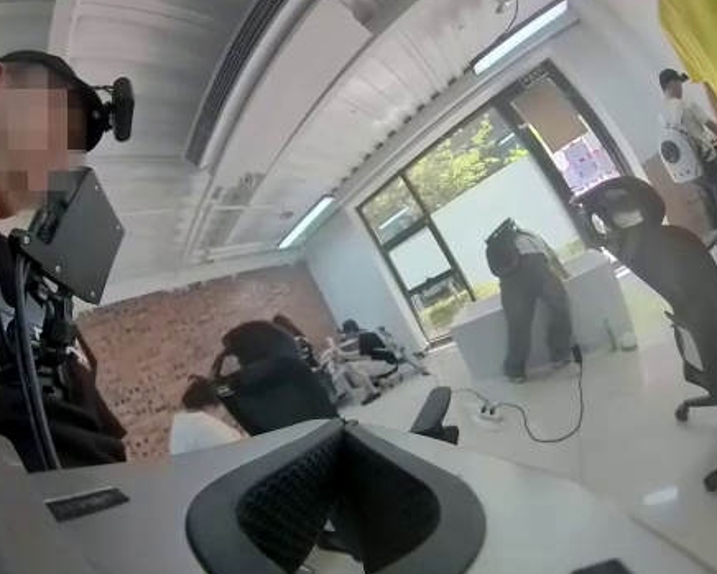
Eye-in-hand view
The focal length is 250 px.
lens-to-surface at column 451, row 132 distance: 4.13 m
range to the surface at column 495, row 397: 2.32 m
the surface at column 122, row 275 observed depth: 3.05 m
